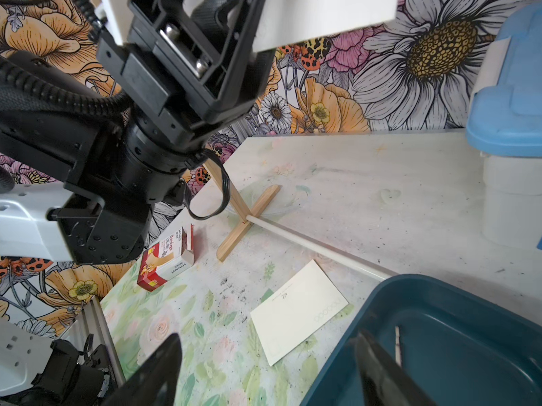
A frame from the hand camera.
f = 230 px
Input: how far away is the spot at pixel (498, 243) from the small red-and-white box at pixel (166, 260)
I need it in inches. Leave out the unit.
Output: 23.6
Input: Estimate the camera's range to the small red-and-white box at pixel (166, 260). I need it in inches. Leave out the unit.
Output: 20.9
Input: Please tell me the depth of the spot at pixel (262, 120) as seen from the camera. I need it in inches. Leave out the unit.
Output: 32.6
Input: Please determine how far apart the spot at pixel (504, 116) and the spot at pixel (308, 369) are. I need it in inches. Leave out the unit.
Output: 13.2
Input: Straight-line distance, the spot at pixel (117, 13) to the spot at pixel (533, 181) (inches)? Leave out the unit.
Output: 13.5
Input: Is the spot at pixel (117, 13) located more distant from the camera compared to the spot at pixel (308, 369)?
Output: No.
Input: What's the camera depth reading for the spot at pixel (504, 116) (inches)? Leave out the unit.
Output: 8.0
